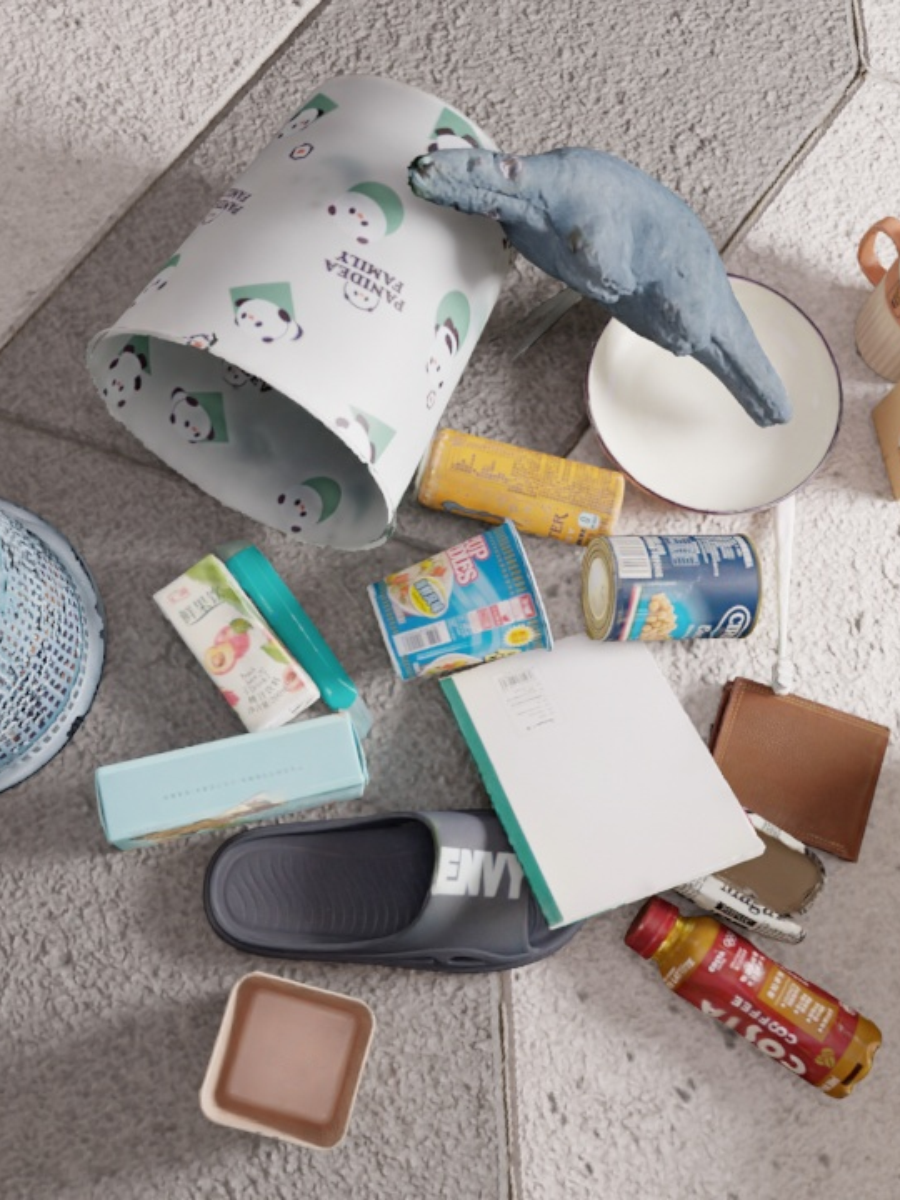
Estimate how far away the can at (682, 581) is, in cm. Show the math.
Opposite edges: (582, 588), (760, 588)
True size ~ 12.5 cm
Size in the image = 760 - 582 = 178 px
Focal length ~ 1530 px
Depth = focal length * true size / size in the image = 1530 * 12.5 / 178 = 107.4 cm
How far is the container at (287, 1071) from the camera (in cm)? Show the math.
Opposite edges: (308, 985), (267, 1137)
True size ~ 9.9 cm
Size in the image = sqrt((308 - 267)**2 + (1137 - 985)**2) = 157 px
Depth = focal length * true size / size in the image = 1530 * 9.9 / 157 = 96.5 cm
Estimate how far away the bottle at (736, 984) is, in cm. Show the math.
Opposite edges: (636, 916), (869, 1071)
True size ~ 18.8 cm
Size in the image = sqrt((869 - 636)**2 + (1071 - 916)**2) = 280 px
Depth = focal length * true size / size in the image = 1530 * 18.8 / 280 = 102.7 cm
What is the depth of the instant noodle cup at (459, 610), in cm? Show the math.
Opposite edges: (382, 636), (537, 582)
True size ~ 11.3 cm
Size in the image = sqrt((537 - 382)**2 + (636 - 582)**2) = 164 px
Depth = focal length * true size / size in the image = 1530 * 11.3 / 164 = 105.4 cm
